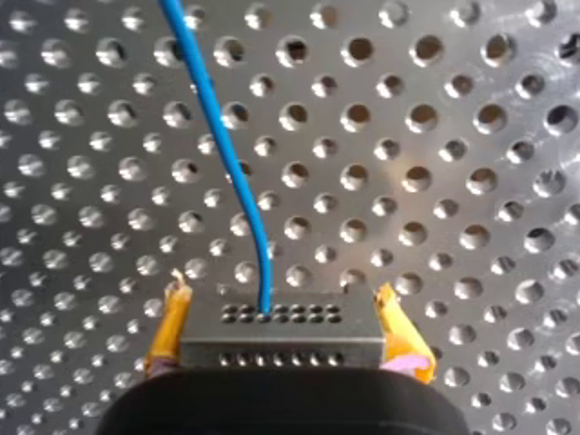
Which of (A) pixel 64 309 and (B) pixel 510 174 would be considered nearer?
(B) pixel 510 174

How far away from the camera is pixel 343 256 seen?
19.8cm

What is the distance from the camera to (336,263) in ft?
0.66

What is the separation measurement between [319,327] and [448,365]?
11.6 cm

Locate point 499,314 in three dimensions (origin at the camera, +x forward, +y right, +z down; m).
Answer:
(0.200, 0.076, 0.035)

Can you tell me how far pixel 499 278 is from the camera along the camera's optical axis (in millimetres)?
192

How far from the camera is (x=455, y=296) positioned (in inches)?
7.77

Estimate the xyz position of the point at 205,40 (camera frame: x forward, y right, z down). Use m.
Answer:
(0.174, -0.027, -0.056)

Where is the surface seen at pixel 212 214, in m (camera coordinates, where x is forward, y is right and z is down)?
(0.199, -0.028, -0.001)

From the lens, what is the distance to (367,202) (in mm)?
188

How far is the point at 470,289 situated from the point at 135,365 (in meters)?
0.14

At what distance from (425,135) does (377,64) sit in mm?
27

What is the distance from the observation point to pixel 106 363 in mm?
241

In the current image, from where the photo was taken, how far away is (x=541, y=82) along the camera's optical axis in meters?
0.16

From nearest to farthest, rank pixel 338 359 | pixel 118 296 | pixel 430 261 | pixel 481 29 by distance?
pixel 338 359, pixel 481 29, pixel 430 261, pixel 118 296

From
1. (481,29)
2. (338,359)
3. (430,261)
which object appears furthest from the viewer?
(430,261)

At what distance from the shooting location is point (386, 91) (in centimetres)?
17.4

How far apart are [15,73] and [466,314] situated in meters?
0.18

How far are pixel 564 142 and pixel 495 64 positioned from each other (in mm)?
32

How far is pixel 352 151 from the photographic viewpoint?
18.1 cm

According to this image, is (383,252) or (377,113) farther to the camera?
(383,252)

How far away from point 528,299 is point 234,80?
12.6cm
